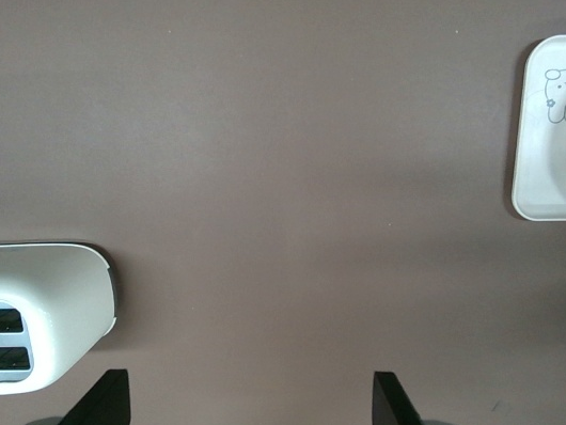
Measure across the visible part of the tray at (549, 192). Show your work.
Real size ≈ 22.4 cm
Edge pixels: (563, 35), (563, 220)
Apparent size = 220 − 35 = 185 px
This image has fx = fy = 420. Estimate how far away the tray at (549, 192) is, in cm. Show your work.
Depth = focal length × real size ÷ apparent size = 420 × 22.4 ÷ 185 = 50.9 cm
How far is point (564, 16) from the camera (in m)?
0.49
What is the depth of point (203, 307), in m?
0.57
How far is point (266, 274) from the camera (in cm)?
56.0
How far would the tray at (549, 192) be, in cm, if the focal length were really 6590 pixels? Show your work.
Depth = focal length × real size ÷ apparent size = 6590 × 22.4 ÷ 185 = 797.9 cm
